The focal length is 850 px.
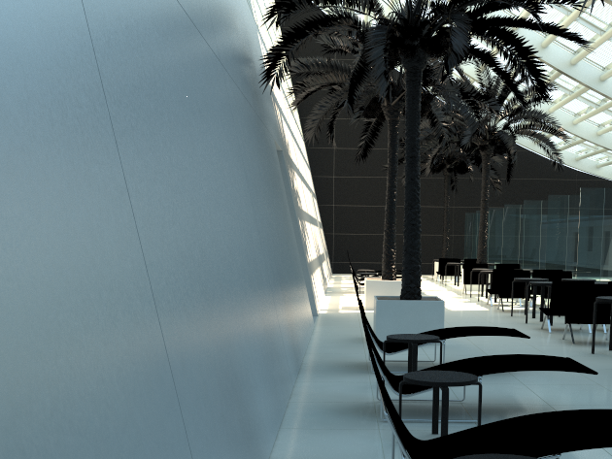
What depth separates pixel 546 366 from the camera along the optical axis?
23.1ft

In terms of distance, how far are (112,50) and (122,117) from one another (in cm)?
32

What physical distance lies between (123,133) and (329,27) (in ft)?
30.2

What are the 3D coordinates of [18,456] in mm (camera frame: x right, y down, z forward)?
(-651, 514, 1897)

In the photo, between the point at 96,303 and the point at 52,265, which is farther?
the point at 96,303

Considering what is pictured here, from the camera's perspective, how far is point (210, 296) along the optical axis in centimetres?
490

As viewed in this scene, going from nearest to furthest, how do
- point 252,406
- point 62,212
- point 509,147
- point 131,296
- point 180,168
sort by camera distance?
point 62,212
point 131,296
point 180,168
point 252,406
point 509,147

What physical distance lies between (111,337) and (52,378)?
598mm

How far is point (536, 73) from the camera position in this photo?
1237 cm

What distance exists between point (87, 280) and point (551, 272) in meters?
17.1

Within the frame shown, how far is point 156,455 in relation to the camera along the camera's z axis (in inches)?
118

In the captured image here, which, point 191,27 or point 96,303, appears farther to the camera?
point 191,27

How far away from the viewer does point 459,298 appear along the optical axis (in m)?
22.3

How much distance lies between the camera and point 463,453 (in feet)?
15.5

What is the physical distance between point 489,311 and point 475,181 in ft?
65.3

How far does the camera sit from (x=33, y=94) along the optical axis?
8.73 feet

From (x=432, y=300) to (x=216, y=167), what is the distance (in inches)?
276

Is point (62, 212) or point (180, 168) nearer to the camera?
point (62, 212)

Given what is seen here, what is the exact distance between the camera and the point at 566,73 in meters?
24.6

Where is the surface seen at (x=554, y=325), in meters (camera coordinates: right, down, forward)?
(4.53, 1.74, 15.20)

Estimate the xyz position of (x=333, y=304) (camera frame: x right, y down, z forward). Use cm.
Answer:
(65, 177, 1990)

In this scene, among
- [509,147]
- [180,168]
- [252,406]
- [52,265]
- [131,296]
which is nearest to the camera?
[52,265]

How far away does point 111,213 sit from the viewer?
320cm
